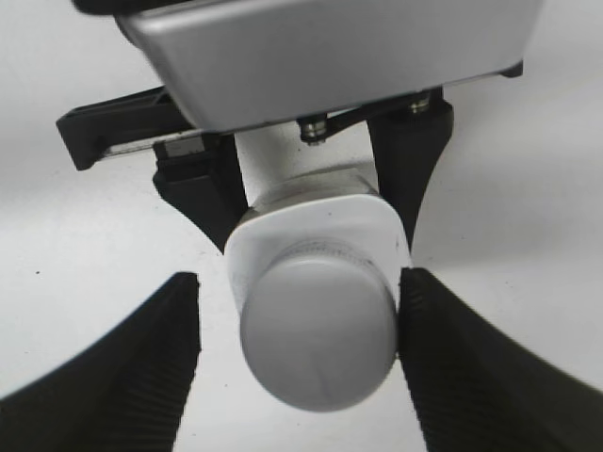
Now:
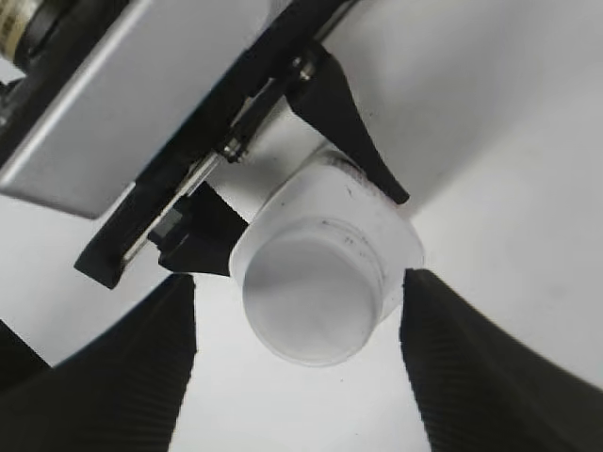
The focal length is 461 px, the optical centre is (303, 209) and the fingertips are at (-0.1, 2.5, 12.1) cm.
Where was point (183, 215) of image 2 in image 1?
[205, 150]
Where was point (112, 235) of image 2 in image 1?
[115, 120]
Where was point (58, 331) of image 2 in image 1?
out of view
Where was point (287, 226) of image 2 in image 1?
[327, 243]
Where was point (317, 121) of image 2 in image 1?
[395, 155]
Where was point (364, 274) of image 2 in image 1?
[389, 341]
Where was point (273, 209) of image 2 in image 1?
[315, 213]
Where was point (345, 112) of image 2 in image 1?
[422, 163]
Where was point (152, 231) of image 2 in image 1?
[161, 143]
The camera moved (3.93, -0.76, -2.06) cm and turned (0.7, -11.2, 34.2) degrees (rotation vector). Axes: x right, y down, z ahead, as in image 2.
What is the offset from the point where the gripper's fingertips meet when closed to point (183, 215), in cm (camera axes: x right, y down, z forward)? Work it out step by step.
Match in image 1: (205, 150)
Lens distortion: small
With the camera's turn undone = (205, 150) rotated by (-0.7, 11.2, -34.2) degrees = (277, 195)
Disparity in x = 277 - 183 = 94 px
Pixels from centre = 277 - 303 = -26 px
Depth = (focal length * move right - pixels from centre * move ahead) / disparity = (461 * 3.93 - (-26) * (-2.06)) / 94 = (1811.73 - 53.56) / 94 = 1758.17 / 94 = 18.7 cm
Right of the camera = (x - centre x) * depth / focal length = (183 - 303) * 18.7 / 461 = -4.9 cm
Down from the camera = (y - centre y) * depth / focal length = (215 - 209) * 18.7 / 461 = 0.2 cm
From the fingertips = (right, down, depth) - fingertips = (-4.9, 0.2, 18.7) - (-0.1, 2.5, 12.1) = (-4.8, -2.3, 6.6) cm
Would closing now pinch that exact spot? no
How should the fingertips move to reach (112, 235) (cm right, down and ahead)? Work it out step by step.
Match in image 1: (115, 120)
Lens distortion: small
With the camera's turn undone = (115, 120) rotated by (-0.7, 11.2, -34.2) degrees = (195, 219)
Disparity in x = 195 - 112 = 83 px
Pixels from centre = 195 - 303 = -108 px
Depth = (focal length * move right - pixels from centre * move ahead) / disparity = (461 * 3.93 - (-108) * (-2.06)) / 83 = (1811.73 - 222.48) / 83 = 1589.25 / 83 = 19.1 cm
Right of the camera = (x - centre x) * depth / focal length = (112 - 303) * 19.1 / 461 = -7.9 cm
Down from the camera = (y - centre y) * depth / focal length = (235 - 209) * 19.1 / 461 = 1.1 cm
From the fingertips = (right, down, depth) - fingertips = (-7.9, 1.1, 19.1) - (-0.1, 2.5, 12.1) = (-7.8, -1.4, 7.0) cm
Would closing now pinch that exact spot? no
